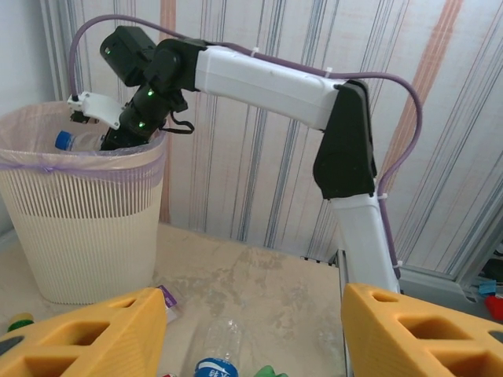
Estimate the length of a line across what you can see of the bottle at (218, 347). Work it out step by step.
True size ≈ 5.3 cm
Endpoints: (203, 346), (239, 349)
Size in pixels = √((239 − 203)² + (349 − 346)²) = 36 px
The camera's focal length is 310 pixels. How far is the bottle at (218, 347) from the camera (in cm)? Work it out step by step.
Distance = focal length × true size ÷ size in pixels = 310 × 5.3 ÷ 36 = 45.6 cm
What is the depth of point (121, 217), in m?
0.459
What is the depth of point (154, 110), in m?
0.439
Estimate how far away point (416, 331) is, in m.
0.071
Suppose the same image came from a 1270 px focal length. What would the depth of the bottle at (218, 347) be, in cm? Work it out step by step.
Distance = focal length × true size ÷ size in pixels = 1270 × 5.3 ÷ 36 = 187.0 cm
